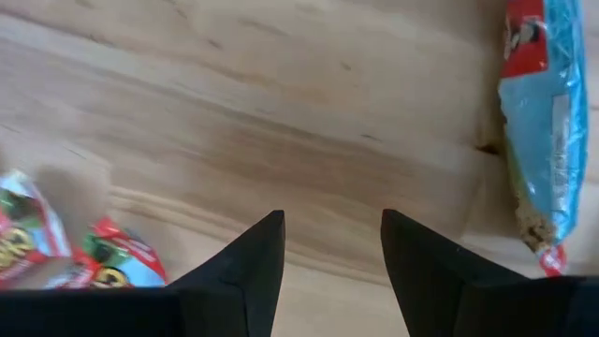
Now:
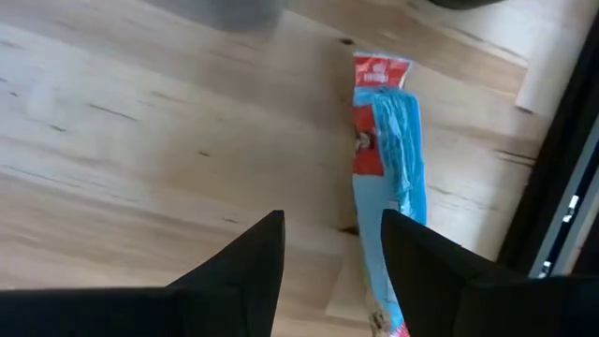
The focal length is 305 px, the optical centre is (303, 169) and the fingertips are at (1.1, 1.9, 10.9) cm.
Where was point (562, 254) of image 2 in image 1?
out of view
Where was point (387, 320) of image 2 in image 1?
[551, 231]
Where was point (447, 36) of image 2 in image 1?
out of view
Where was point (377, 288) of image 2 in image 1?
[537, 200]
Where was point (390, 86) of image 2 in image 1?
out of view
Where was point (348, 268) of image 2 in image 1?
[485, 191]
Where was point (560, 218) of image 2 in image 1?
out of view
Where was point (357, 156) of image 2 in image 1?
[512, 56]
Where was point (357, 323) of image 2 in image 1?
[492, 253]
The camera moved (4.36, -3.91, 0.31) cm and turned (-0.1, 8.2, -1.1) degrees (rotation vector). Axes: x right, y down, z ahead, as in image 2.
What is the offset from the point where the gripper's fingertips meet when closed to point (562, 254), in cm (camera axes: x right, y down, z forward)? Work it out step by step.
Same point in image 1: out of view, so can't triangulate
Depth by eye: about 15.5 cm
Right of the camera: about 13.4 cm
Down from the camera: about 4.4 cm
From the fingertips = (right, down, depth) - fingertips = (13.4, 4.4, 15.5) - (1.1, 1.9, 10.9) = (12.3, 2.5, 4.6) cm
Between the fingers? no
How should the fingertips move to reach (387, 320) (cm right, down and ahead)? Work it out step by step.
Same point in image 1: (551, 231)
Lens distortion: small
Without the rotation = (551, 231) rotated by (0.1, -8.2, 1.1) degrees = (485, 228)
Parallax in x = 485 - 387 = 98 px
Pixels from centre = 485 - 303 = 182 px
Depth = (focal length * move right - pixels from centre * move ahead) / parallax = (305 * 4.36 - 182 * 0.31) / 98 = (1329.8 - 56.42) / 98 = 1273.38 / 98 = 13.0 cm
Right of the camera = (x - centre x) * depth / focal length = (387 - 303) * 13.0 / 305 = 3.6 cm
Down from the camera = (y - centre y) * depth / focal length = (320 - 169) * 13.0 / 305 = 6.4 cm
From the fingertips = (right, down, depth) - fingertips = (3.6, 6.4, 13.0) - (1.1, 1.9, 10.9) = (2.5, 4.5, 2.1) cm
Between the fingers? no
